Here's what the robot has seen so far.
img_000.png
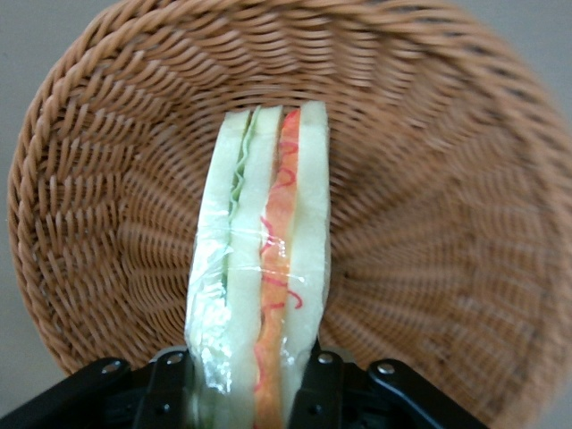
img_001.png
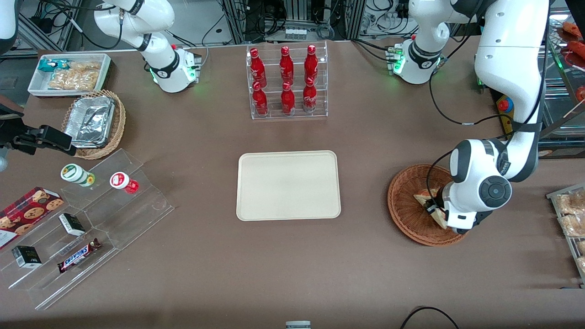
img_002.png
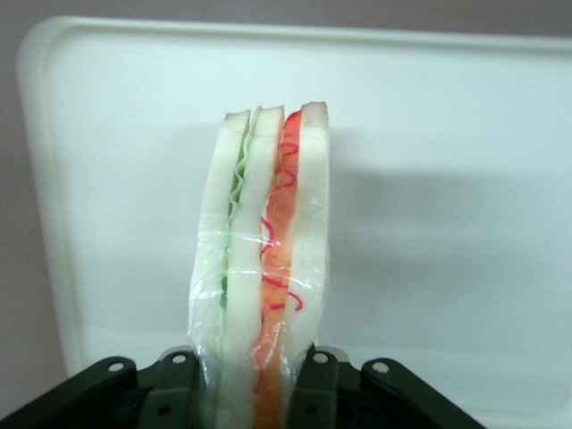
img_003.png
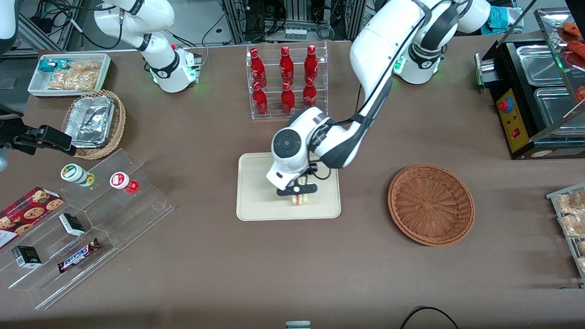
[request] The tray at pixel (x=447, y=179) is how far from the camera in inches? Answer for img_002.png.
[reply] approximately 8.3 inches
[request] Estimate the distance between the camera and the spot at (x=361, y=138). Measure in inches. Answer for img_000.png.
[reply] approximately 7.4 inches
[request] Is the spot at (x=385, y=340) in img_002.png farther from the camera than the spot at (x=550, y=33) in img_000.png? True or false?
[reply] true
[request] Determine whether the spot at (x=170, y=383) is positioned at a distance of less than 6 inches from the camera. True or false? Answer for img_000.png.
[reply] true
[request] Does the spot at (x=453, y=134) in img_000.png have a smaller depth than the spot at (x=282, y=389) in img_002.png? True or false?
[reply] false
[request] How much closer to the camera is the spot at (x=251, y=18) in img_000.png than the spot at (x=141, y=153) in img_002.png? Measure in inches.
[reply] 2.6 inches
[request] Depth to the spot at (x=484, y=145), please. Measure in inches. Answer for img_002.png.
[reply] approximately 8.0 inches
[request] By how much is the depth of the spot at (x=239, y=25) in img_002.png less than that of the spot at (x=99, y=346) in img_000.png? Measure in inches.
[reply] 1.2 inches
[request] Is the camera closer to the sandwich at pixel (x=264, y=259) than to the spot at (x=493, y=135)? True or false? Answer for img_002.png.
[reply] true
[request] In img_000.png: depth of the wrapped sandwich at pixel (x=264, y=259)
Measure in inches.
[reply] approximately 4.9 inches
